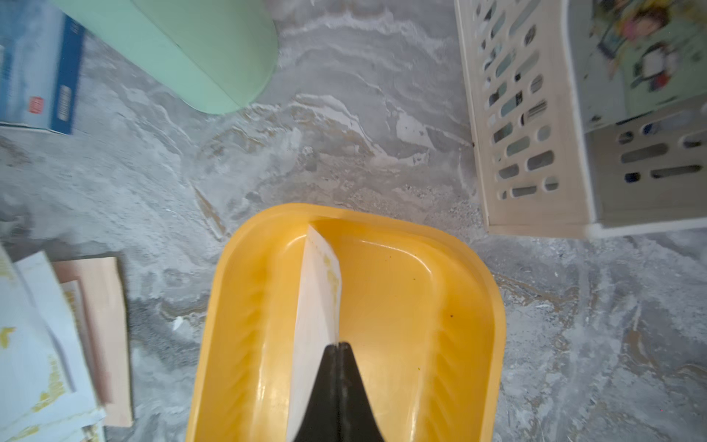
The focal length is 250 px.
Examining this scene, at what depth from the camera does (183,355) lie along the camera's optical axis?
218mm

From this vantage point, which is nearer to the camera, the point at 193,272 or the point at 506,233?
the point at 506,233

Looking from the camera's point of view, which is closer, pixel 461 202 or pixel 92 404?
pixel 461 202

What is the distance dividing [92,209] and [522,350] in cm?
39.1

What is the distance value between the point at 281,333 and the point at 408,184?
5.98 inches

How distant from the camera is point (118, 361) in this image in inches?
8.73

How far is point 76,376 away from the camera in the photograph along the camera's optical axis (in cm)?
22.0

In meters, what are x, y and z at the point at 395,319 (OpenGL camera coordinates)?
(0.043, -0.073, -0.190)

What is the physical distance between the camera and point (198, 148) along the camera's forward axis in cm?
22.4

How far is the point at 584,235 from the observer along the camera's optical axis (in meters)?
0.109

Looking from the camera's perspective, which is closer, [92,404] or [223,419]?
[223,419]

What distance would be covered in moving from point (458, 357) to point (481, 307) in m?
0.042

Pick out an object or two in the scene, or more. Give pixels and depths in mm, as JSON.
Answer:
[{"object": "storage box", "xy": [237, 267], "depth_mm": 157}]

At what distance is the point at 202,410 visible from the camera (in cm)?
14.8

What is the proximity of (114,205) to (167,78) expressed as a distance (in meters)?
0.137

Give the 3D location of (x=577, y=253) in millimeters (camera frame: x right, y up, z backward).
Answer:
(180, -25, -186)

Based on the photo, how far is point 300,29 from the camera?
21.7 cm

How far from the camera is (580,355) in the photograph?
18.3 centimetres
